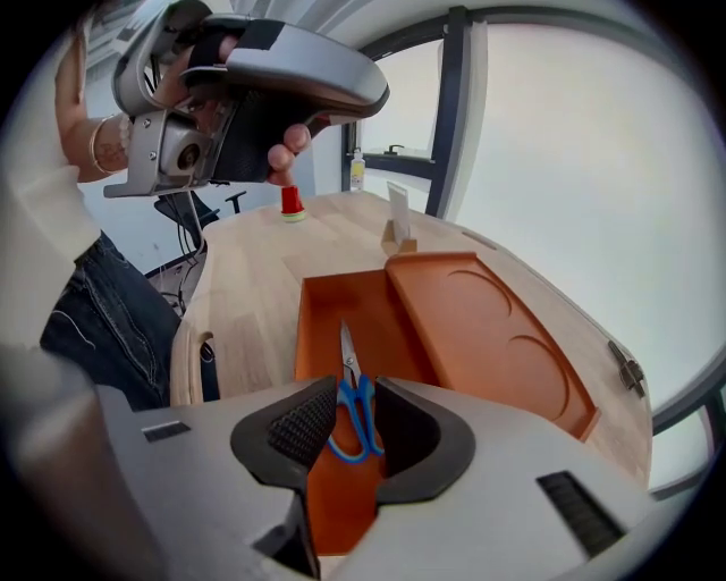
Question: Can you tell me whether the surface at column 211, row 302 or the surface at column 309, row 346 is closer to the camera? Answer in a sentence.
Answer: For the surface at column 211, row 302 versus the surface at column 309, row 346, closer to the camera is the surface at column 309, row 346.

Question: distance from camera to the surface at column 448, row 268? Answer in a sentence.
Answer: The depth of the surface at column 448, row 268 is 20.0 cm.

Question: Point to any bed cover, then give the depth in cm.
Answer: I can't see the bed cover here.

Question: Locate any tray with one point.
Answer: column 330, row 313

